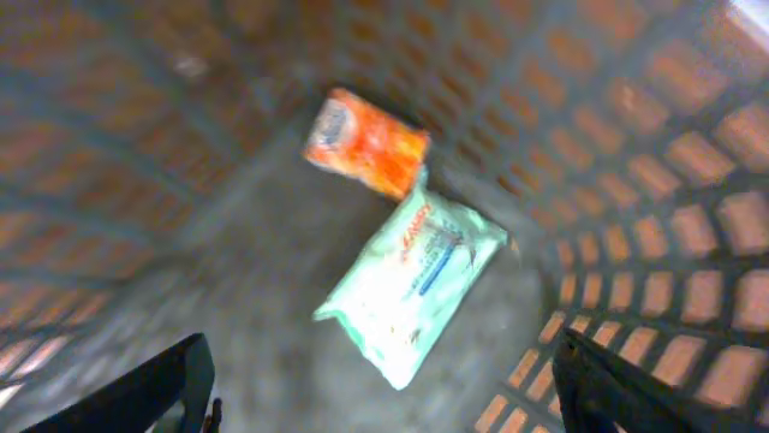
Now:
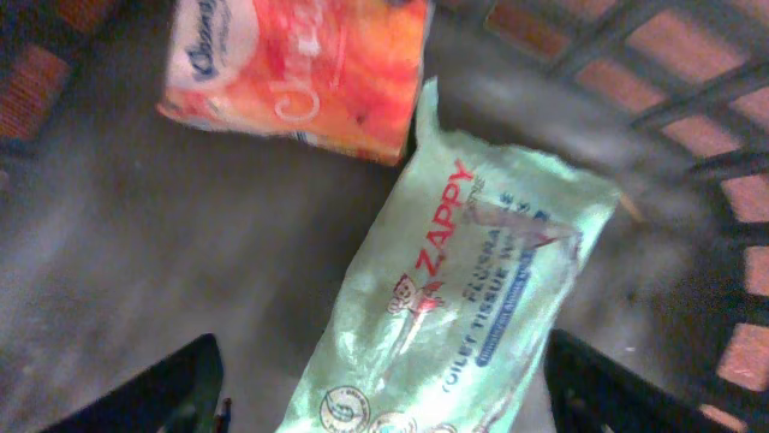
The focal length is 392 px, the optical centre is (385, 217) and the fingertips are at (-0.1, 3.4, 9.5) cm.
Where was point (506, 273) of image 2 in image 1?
[438, 253]
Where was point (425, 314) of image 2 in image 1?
[399, 264]
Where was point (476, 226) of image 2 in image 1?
[429, 229]
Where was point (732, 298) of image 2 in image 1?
[553, 303]
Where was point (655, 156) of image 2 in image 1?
[530, 227]
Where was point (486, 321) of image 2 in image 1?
[425, 274]
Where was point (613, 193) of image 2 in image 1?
[501, 235]
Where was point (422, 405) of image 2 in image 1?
[389, 310]
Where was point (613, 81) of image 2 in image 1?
[509, 185]
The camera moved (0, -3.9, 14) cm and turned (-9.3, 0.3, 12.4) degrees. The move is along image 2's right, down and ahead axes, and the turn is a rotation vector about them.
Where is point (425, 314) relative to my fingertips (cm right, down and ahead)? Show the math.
In image 1: (399, 264)
Lens distortion: small
Corrected for the turn = (399, 264) rotated by (9.3, -0.3, -12.4) degrees = (400, 197)
Parallax in y = 197 − 314 = -117 px
Pixels from centre = 197 − 217 = -20 px
Depth = (focal length × move down − pixels from centre × move ahead) / parallax = (392 × (-3.9) − (-20) × 14) / (-117) = (-1528.8 − (-280)) / (-117) = -1248.8 / (-117) = 10.7 cm
Right of the camera = (x − centre x) × depth / focal length = (425 − 385) × 10.7 / 392 = 1.1 cm
Down from the camera = (y − centre y) × depth / focal length = (314 − 217) × 10.7 / 392 = 2.6 cm
From the fingertips = (right, down, depth) − fingertips = (1.1, 2.6, 10.7) − (-0.1, 3.4, 9.5) = (1.2, -0.8, 1.2) cm
Between the fingers? maybe
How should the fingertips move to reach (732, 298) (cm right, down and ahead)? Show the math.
In image 1: (553, 303)
Lens distortion: small
Corrected for the turn = (553, 303) rotated by (9.3, -0.3, -12.4) degrees = (556, 202)
Parallax in x = 556 − 732 = -176 px
Pixels from centre = 556 − 385 = 171 px
Depth = (focal length × move right − pixels from centre × move ahead) / parallax = (392 × 0 − 171 × 14) / (-176) = (0 − 2394) / (-176) = -2394 / (-176) = 13.6 cm
Right of the camera ≈ 12.2 cm
Down from the camera ≈ 2.9 cm
From the fingertips = (right, down, depth) − fingertips = (12.2, 2.9, 13.6) − (-0.1, 3.4, 9.5) = (12.3, -0.5, 4.1) cm
Between the fingers? no
